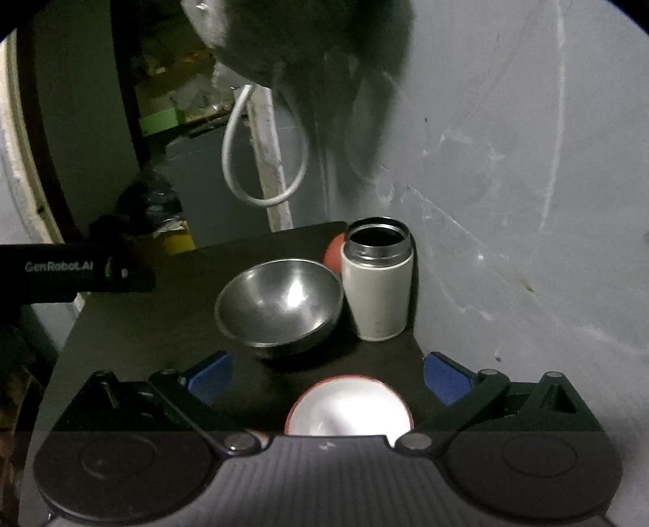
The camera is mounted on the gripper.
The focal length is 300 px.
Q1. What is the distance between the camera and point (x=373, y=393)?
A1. Roughly 213 millimeters from the viewpoint.

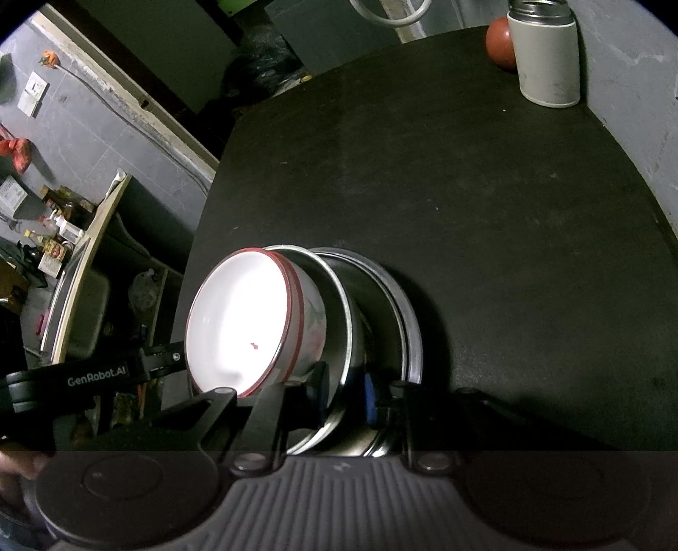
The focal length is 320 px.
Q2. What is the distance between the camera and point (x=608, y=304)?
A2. Roughly 145 millimeters from the viewpoint.

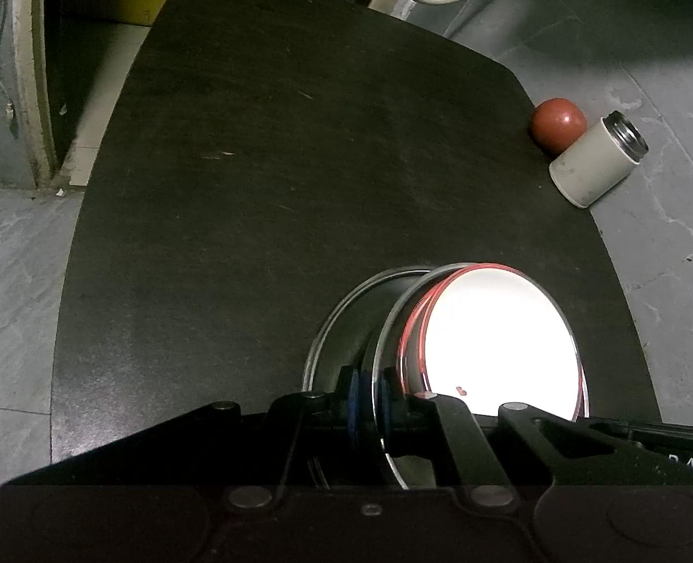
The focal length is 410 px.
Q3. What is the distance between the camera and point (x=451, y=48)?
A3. Roughly 471 millimeters from the viewpoint.

